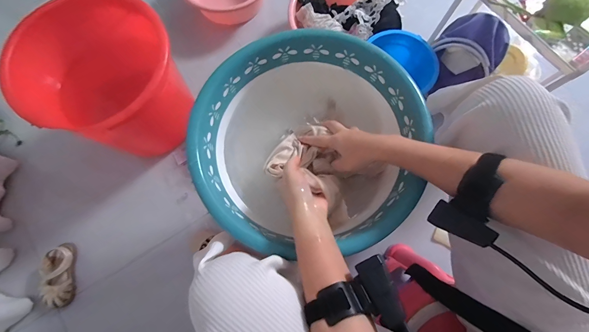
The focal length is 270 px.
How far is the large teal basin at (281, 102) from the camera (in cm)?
47.6
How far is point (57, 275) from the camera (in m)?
0.669
